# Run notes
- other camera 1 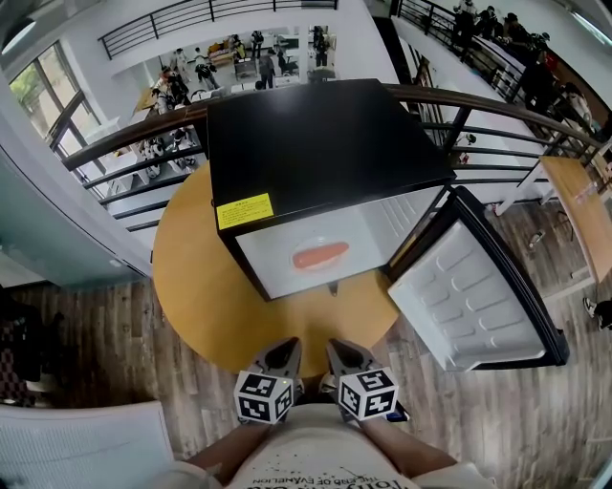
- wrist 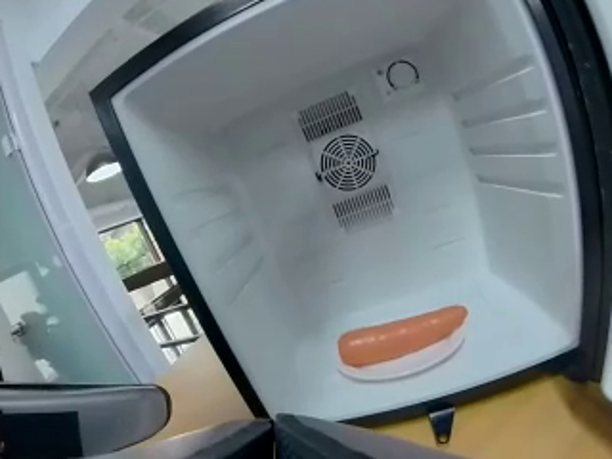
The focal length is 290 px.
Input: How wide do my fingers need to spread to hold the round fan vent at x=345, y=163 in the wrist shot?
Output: 87 mm
